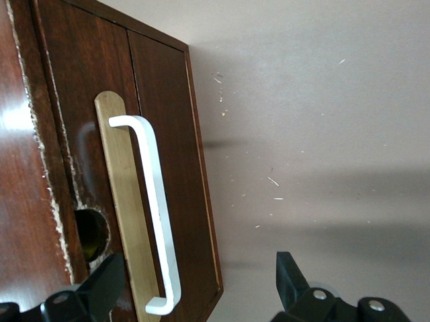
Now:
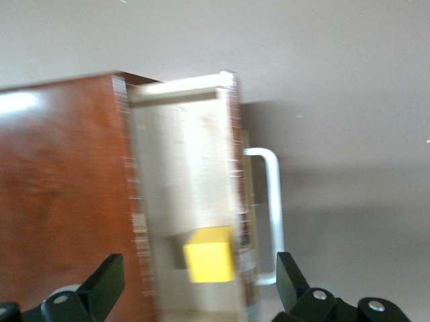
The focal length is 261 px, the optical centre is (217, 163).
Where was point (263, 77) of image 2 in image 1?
[285, 9]
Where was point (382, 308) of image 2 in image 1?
on the gripper
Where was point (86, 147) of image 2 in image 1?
out of view
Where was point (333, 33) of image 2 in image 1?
out of view
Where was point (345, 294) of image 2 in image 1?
out of view
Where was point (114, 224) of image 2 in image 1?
[32, 218]
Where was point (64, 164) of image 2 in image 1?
out of view
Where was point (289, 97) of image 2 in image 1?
[326, 33]
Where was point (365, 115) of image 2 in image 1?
out of view
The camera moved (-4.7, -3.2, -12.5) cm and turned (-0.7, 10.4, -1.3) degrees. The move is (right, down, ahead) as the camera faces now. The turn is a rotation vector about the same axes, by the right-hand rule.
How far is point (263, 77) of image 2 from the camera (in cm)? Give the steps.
Match in image 1: (285, 9)
Lens distortion: small
With the camera's turn undone = (285, 9) rotated by (0.7, -10.4, 1.3) degrees = (240, 11)
Shift in y = 11 − 77 = -66 px
Pixels from centre = 11 − 163 = -152 px
Depth = (focal length × move down − pixels from centre × move ahead) / shift = (261 × (-3.2) − (-152) × (-12.5)) / (-66) = (-835.2 − 1900) / (-66) = -2735.2 / (-66) = 41.4 cm
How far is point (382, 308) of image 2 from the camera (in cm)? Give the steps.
Match in image 1: it moves with the camera, so can't triangulate
Estimated depth ≈ 9.3 cm
